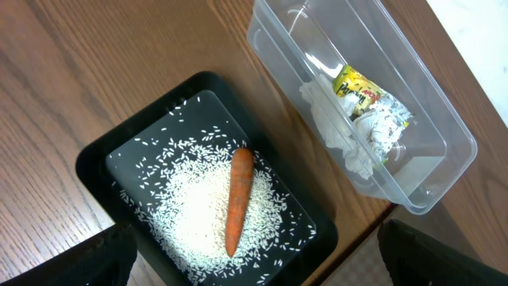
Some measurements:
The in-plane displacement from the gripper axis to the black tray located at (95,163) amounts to 0.181 meters left and 0.075 meters down.
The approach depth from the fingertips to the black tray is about 0.179 meters.
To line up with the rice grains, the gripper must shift left.
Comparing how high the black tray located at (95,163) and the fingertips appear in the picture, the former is higher.
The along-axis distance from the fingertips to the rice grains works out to 0.173 meters.
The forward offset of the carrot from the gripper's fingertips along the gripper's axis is 0.178 meters.
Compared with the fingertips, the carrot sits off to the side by 0.022 meters left.
